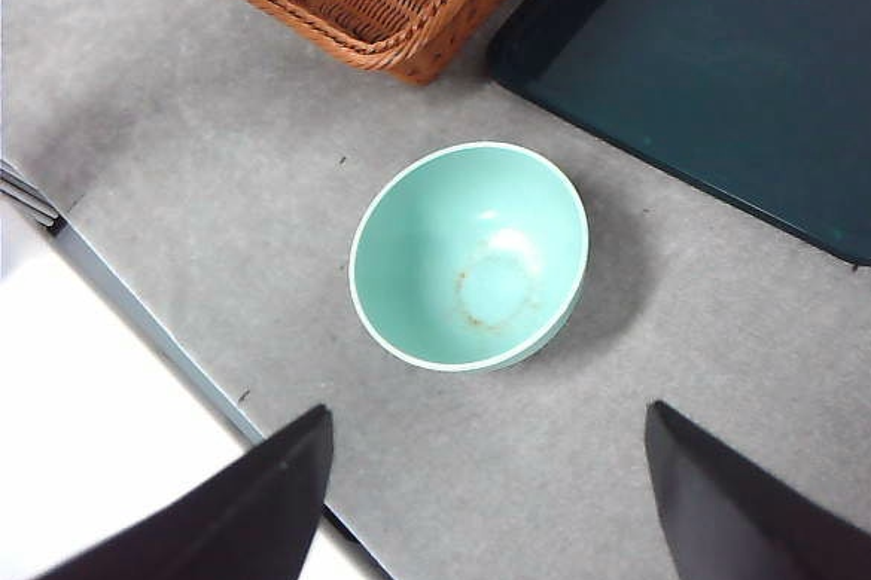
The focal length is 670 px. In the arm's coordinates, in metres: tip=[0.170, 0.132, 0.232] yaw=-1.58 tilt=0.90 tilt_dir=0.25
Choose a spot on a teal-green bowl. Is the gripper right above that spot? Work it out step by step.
Teal-green bowl: pixel (471, 247)
Going straight down, the gripper lands at: (630, 540)
Gap right in the picture: about -0.073 m
Gap up in the picture: about 0.154 m
Picture right, in the arm's axes = (cos(yaw), sin(yaw)) = (cos(-1.58), sin(-1.58)) = (-0.009, -1.000)
Picture up, in the arm's axes = (-sin(yaw), cos(yaw)) = (1.000, -0.009)
Move = gap right * picture right + gap up * picture up = -0.073 * (-0.009, -1.000) + 0.154 * (1.000, -0.009) = (0.155, 0.072) m
New position = tip + move = (0.170, 0.132) + (0.155, 0.072) = (0.325, 0.204) m
Length of the move = sqrt(0.155^2 + 0.072^2) = 0.171 m
Lined up (within 0.02 m)? 0.171 >= 0.02, so no
